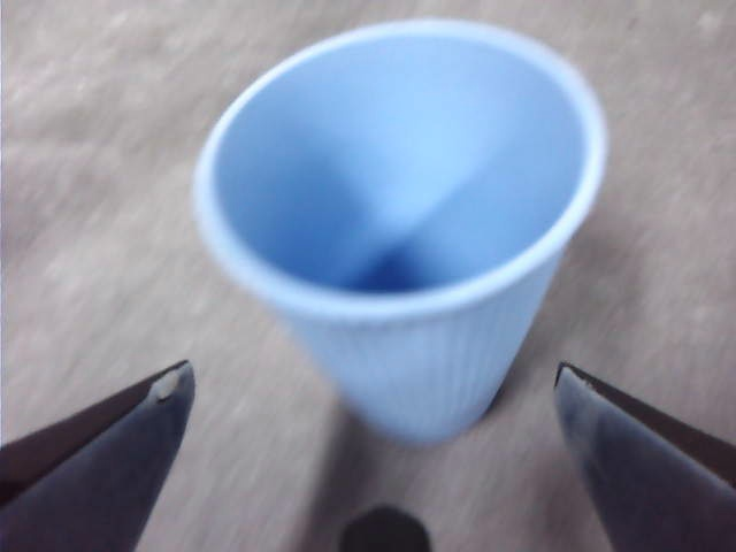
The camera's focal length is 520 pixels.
the spot at pixel <6, 102> range from camera: 0.341 m
the cup seen at <403, 229> z-depth: 0.164 m
the spot at pixel <258, 179> distance to camera: 0.130 m
the spot at pixel <188, 224> distance from viewpoint: 0.252 m
depth at the spot at pixel <312, 41>: 0.331 m
distance from camera to the spot at pixel <105, 184>: 0.277 m
the spot at pixel <599, 74> depth (from camera): 0.273 m
